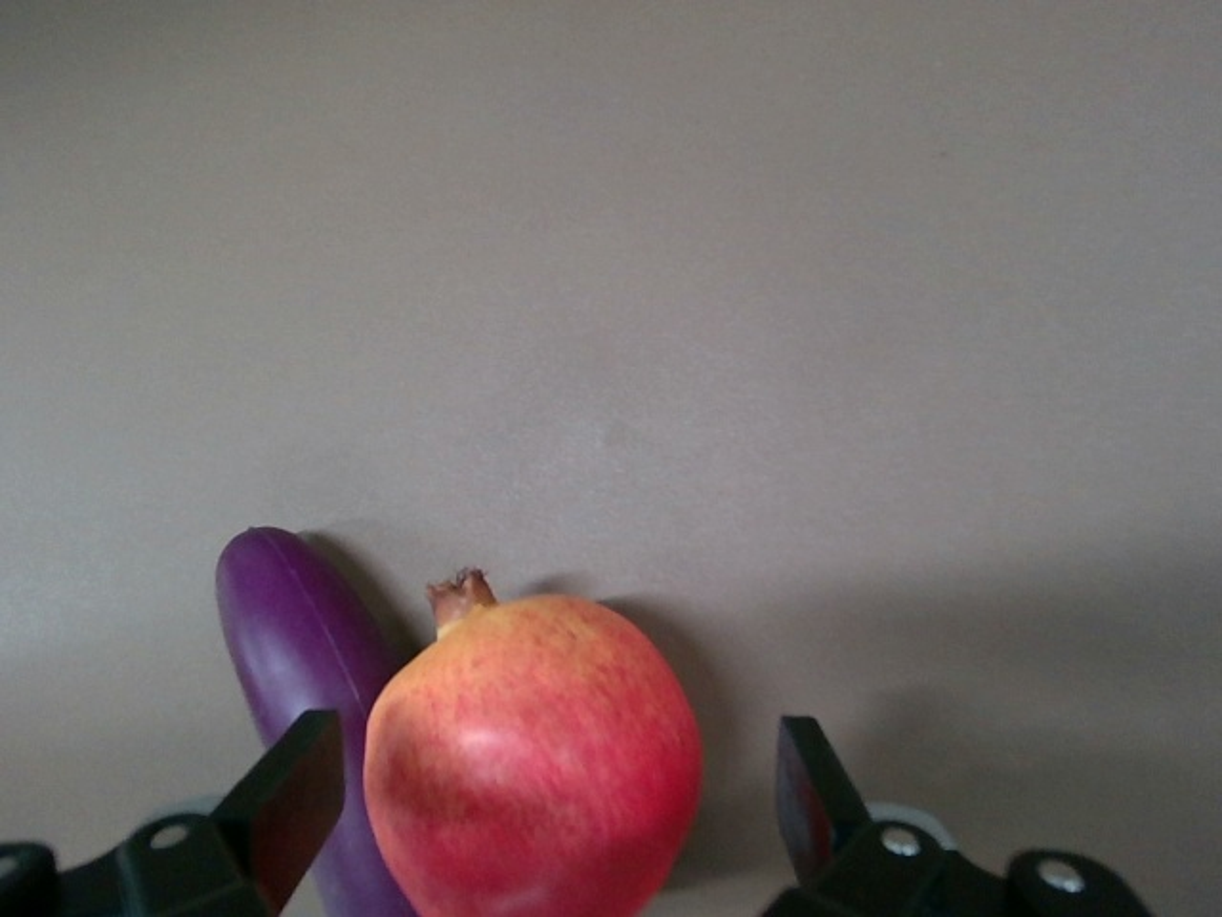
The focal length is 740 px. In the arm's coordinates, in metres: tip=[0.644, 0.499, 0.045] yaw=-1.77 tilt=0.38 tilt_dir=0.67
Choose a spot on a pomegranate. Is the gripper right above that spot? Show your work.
Pomegranate: at (531, 746)
Spot straight below the gripper: (567, 730)
Gap right in the image ~ 0.001 m
Gap up in the image ~ 0.002 m
Image right, in the arm's axes = (cos(yaw), sin(yaw)) = (cos(-1.77), sin(-1.77)) = (-0.198, -0.980)
Image up, in the arm's axes = (-sin(yaw), cos(yaw)) = (0.980, -0.198)
Move = gap right * image right + gap up * image up = 0.001 * (-0.198, -0.980) + 0.002 * (0.980, -0.198) = (0.002, -0.001) m
Target = tip + move = (0.644, 0.499) + (0.002, -0.001) = (0.646, 0.498) m
Length of the move = sqrt(0.002**2 + (-0.001)**2) = 0.002 m
Lined up (within 0.02 m)? 0.002 < 0.02, so yes
